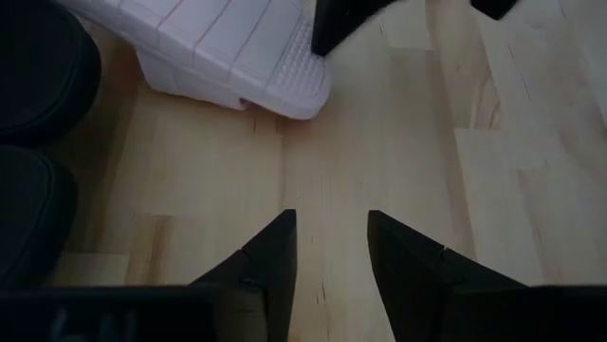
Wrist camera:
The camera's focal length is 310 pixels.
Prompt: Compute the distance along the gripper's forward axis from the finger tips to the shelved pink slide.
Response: 9.9 cm

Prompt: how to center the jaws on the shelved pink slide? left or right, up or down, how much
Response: left by 5.9 cm and up by 6.0 cm

